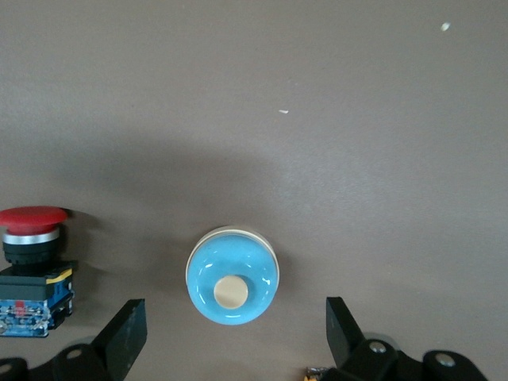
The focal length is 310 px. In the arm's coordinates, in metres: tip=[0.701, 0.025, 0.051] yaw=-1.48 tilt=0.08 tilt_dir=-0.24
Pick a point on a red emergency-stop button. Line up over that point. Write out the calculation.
Red emergency-stop button: pixel (25, 220)
Going straight down, the gripper lands at: (236, 291)
Offset right in the picture ≈ -0.128 m
Offset up in the picture ≈ 0.043 m
Picture right, in the arm's axes = (cos(yaw), sin(yaw)) = (cos(-1.48), sin(-1.48)) = (0.091, -0.996)
Picture up, in the arm's axes = (-sin(yaw), cos(yaw)) = (0.996, 0.091)
Move = offset right × picture right + offset up × picture up = -0.128 × (0.091, -0.996) + 0.043 × (0.996, 0.091) = (0.031, 0.131) m
New position = tip + move = (0.701, 0.025) + (0.031, 0.131) = (0.732, 0.156) m
Distance to move = √(0.031² + 0.131²) = 0.135 m
Lined up before moving (within 0.02 m)? 0.135 ≥ 0.02, so no
